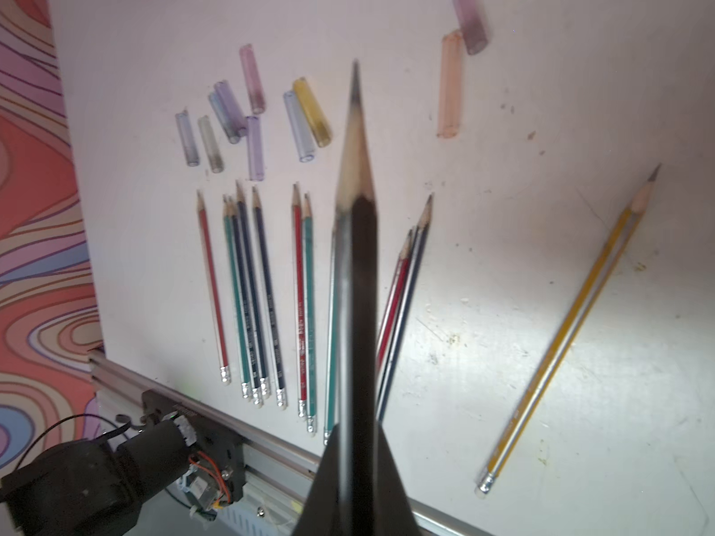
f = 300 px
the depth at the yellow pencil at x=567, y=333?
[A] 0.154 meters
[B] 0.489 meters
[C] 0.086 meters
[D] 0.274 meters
[A]
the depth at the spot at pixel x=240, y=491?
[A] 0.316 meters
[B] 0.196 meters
[A]
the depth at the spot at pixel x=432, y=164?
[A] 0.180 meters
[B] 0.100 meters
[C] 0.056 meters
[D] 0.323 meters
[A]
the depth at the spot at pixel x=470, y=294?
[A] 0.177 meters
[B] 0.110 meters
[A]
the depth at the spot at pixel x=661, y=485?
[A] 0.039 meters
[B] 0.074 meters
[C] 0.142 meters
[C]
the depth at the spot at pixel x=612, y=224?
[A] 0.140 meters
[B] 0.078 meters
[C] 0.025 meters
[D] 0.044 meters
[A]
